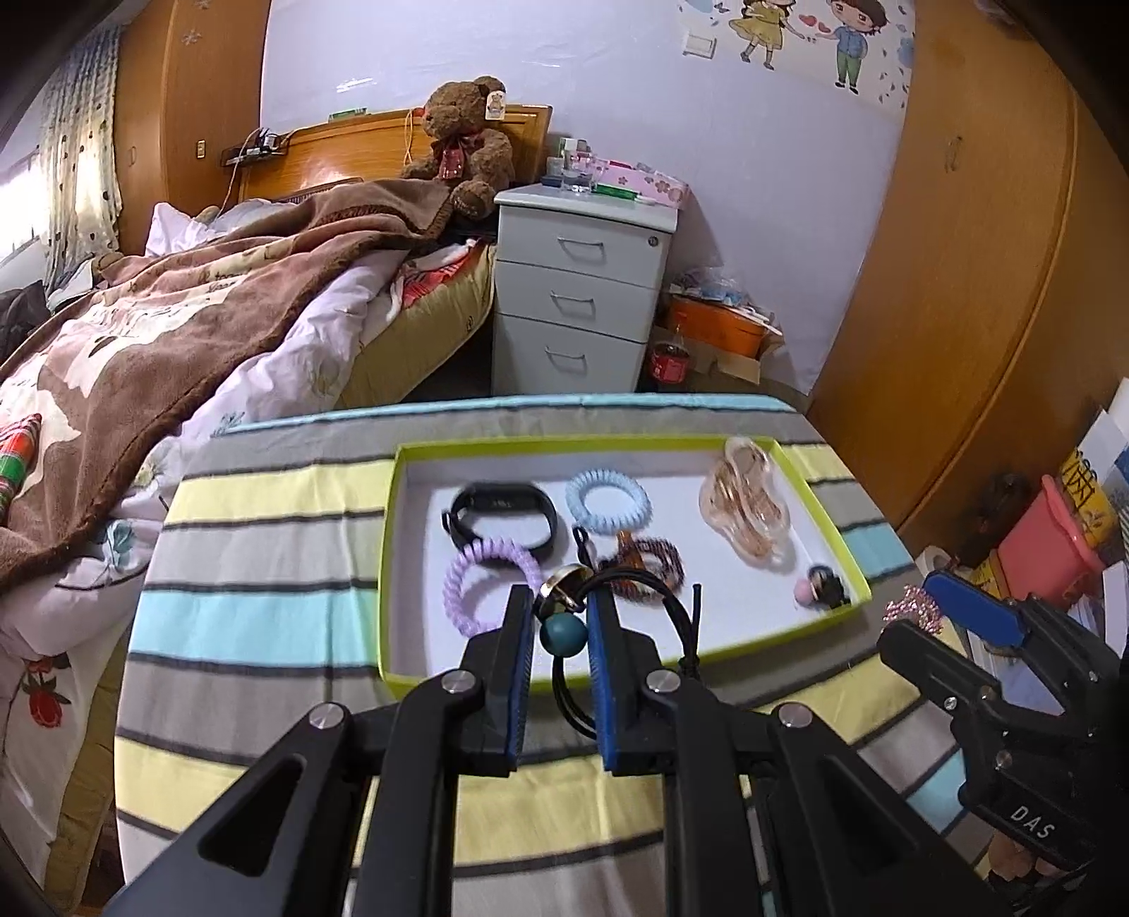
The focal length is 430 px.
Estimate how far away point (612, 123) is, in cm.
95.5
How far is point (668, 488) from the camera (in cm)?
30.0
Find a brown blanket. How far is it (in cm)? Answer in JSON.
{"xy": [248, 288], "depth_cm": 63.4}
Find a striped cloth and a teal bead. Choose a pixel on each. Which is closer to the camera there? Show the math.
Striped cloth: pixel (252, 628), depth ≈ 18.6 cm
Teal bead: pixel (562, 632), depth ≈ 11.3 cm
Depths: 11.3 < 18.6
Answer: teal bead
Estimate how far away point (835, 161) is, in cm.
82.4
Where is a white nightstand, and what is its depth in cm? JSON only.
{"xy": [578, 269], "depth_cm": 87.8}
